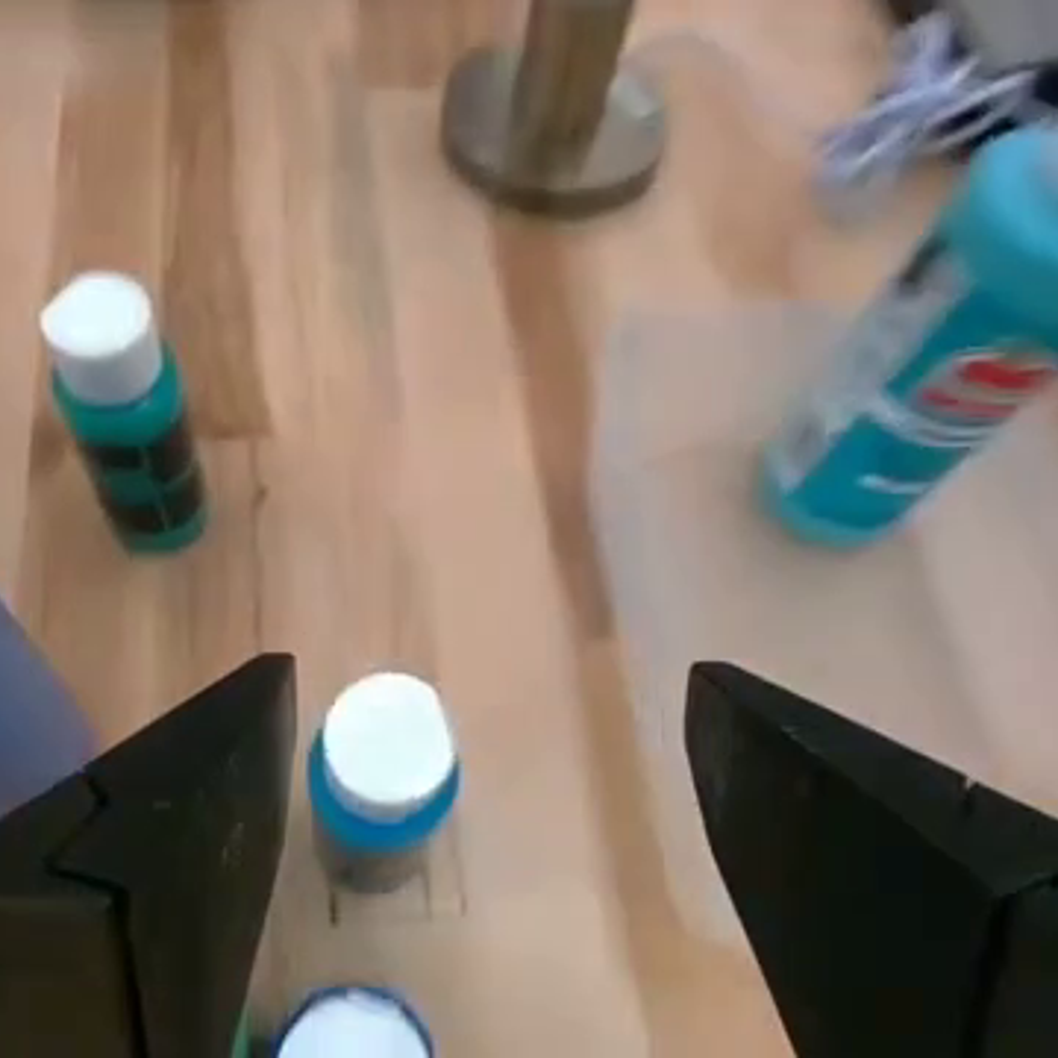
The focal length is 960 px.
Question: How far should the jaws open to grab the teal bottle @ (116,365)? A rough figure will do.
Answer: 3 centimeters

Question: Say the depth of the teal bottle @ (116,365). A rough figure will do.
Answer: 23 centimeters

